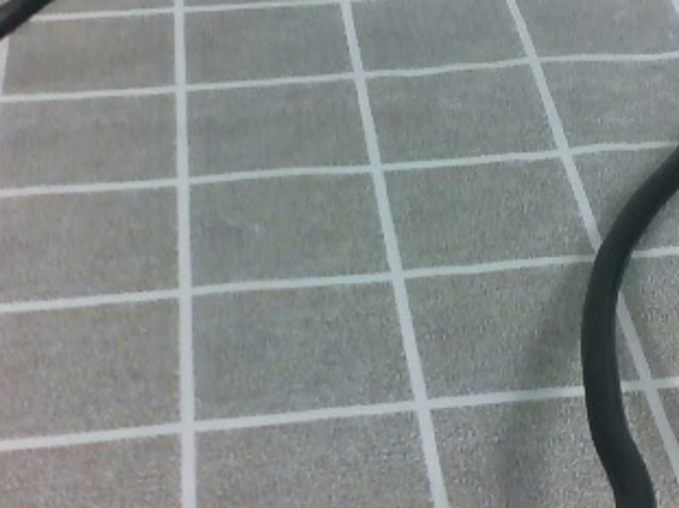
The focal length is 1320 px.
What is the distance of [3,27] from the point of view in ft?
1.204

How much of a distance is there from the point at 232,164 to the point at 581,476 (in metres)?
0.124

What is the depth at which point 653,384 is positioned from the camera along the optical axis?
0.899 feet

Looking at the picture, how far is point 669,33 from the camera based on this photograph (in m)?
0.360

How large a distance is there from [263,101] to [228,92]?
1.0 cm

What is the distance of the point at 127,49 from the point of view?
1.219 feet

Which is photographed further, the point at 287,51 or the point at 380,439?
the point at 287,51

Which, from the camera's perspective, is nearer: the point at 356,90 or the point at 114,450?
the point at 114,450

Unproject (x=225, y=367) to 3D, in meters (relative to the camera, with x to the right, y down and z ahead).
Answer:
(-0.024, 0.024, 0.287)

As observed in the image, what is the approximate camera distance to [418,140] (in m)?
0.335

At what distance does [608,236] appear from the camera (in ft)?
0.984

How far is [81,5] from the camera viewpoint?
1.269 ft

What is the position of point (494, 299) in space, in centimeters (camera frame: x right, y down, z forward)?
(3.4, 1.0, 29.4)

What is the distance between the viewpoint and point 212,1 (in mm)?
385

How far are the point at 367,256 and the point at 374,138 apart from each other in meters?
0.043

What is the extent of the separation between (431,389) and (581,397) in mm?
31

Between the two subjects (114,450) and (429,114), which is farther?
(429,114)

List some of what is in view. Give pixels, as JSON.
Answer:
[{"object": "black cable", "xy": [603, 352]}]
